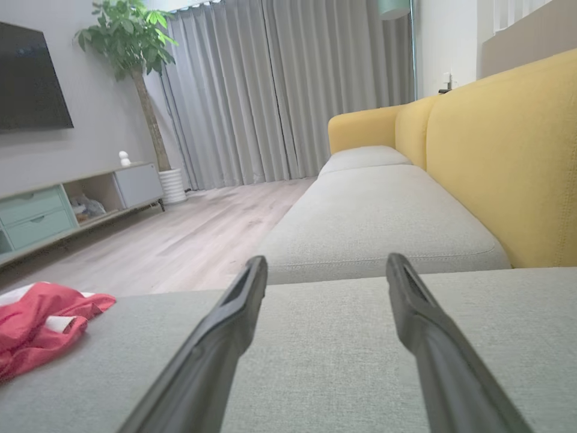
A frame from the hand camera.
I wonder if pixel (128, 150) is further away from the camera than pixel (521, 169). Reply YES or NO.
YES

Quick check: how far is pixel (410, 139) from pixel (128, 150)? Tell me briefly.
From pixel (410, 139) to pixel (128, 150) it is 2.79 m.

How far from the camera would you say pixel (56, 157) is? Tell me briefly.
The depth of pixel (56, 157) is 2.54 m.

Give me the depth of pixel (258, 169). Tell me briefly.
The photo places pixel (258, 169) at a depth of 3.93 m.

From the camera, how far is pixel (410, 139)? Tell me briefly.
Judging by eye, pixel (410, 139) is 1.79 m from the camera.

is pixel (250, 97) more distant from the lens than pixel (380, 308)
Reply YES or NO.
YES

